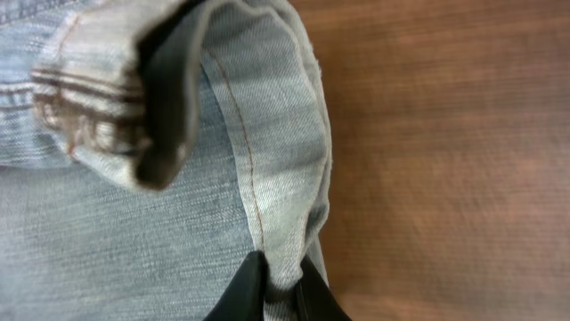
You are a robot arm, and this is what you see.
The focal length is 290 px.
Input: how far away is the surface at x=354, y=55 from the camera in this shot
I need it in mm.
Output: 98 millimeters
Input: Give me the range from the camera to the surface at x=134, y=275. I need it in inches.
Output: 4.7 inches
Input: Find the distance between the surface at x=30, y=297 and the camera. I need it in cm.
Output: 13.2 centimeters
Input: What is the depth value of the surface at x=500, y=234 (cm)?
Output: 8.8 centimeters
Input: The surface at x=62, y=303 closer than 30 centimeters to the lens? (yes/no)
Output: yes
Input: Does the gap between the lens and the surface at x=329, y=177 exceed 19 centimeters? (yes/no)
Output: no
